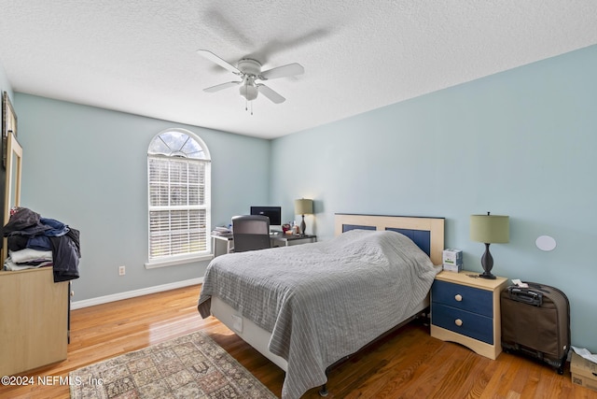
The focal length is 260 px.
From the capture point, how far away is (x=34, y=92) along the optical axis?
9.59 ft

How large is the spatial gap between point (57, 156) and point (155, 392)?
2953mm

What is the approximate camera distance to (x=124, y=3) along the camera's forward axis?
1.61 meters

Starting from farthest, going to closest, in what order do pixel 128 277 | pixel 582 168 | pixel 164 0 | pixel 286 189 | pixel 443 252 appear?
pixel 286 189 → pixel 128 277 → pixel 443 252 → pixel 582 168 → pixel 164 0

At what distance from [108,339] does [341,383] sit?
2.21 meters

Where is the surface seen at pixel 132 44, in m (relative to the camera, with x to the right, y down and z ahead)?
(-1.28, -1.20, 2.03)

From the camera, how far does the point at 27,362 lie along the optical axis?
2.06m

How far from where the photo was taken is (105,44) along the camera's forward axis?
2.03m

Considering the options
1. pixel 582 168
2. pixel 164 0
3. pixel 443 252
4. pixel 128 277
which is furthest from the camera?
pixel 128 277

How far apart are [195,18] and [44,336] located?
273 centimetres

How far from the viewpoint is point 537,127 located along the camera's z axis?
230 cm

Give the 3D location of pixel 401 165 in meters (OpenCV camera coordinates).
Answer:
(1.27, -0.41, 3.23)

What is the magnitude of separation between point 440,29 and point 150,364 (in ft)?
11.0

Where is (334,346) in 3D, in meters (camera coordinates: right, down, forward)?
(0.24, 0.96, 1.73)

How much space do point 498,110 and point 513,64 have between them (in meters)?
0.40

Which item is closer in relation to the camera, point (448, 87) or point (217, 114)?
point (448, 87)

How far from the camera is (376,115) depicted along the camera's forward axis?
11.4 ft

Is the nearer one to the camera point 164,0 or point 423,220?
point 164,0

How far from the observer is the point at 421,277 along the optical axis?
251 cm

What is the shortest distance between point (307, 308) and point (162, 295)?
2.92 meters

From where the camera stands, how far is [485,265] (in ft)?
7.93

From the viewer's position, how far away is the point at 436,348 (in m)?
2.36

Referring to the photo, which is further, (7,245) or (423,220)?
(423,220)
